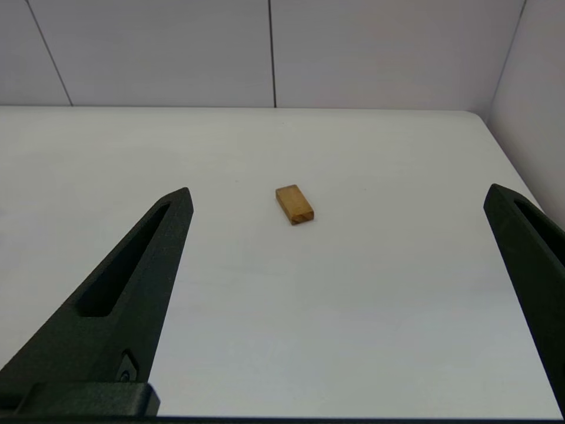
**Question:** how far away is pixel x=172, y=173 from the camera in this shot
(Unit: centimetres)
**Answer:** 55.3 cm

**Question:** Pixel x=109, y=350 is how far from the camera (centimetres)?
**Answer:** 7.3 cm

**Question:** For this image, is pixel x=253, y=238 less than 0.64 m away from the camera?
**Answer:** yes

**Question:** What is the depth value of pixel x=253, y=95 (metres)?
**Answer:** 0.681 m

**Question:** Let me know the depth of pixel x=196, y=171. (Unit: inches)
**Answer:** 21.8 in

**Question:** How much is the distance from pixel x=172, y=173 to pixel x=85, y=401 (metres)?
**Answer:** 0.514 m

